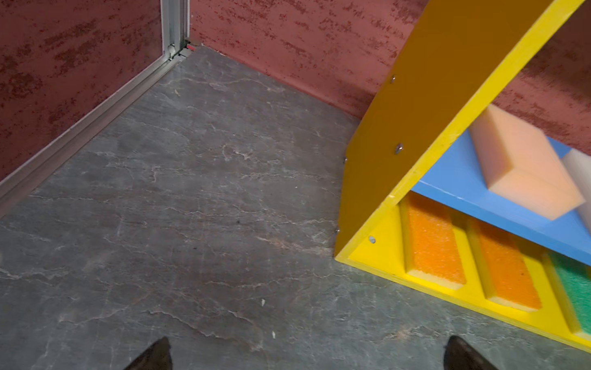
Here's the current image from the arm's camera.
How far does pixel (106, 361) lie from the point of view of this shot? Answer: 208 millimetres
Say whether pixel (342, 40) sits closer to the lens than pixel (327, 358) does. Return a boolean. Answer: False
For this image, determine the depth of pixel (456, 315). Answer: 323 millimetres
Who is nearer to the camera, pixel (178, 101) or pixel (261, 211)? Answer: Pixel (261, 211)
